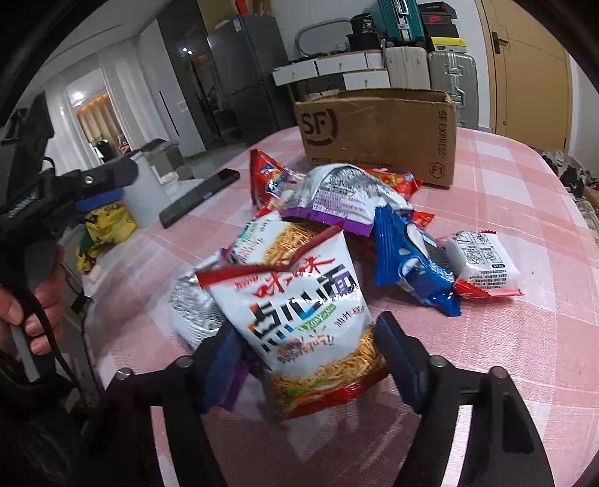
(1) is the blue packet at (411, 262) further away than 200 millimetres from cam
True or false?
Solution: False
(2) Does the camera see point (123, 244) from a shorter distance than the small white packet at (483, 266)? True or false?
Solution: False
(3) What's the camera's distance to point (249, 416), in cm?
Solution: Around 13.0 centimetres.
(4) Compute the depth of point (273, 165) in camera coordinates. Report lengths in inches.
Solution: It's 10.3 inches away.
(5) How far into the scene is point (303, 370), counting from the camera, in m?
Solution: 0.098 metres from the camera.
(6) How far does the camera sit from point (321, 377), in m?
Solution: Close to 0.097 metres.
